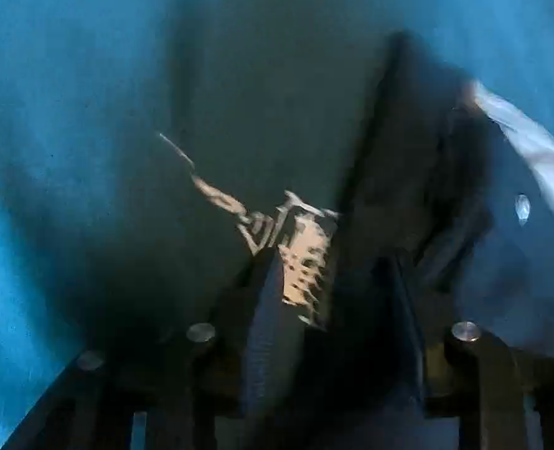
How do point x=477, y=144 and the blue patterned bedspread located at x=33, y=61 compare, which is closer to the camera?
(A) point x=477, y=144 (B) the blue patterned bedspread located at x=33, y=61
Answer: (B) the blue patterned bedspread located at x=33, y=61
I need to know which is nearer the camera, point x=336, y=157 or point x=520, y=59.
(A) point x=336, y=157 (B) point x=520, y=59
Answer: (A) point x=336, y=157
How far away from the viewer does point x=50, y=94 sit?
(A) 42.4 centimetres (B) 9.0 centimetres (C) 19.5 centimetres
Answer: (B) 9.0 centimetres
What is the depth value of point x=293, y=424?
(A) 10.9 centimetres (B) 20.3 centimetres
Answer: (A) 10.9 centimetres
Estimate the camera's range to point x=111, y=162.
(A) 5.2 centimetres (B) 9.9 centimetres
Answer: (B) 9.9 centimetres
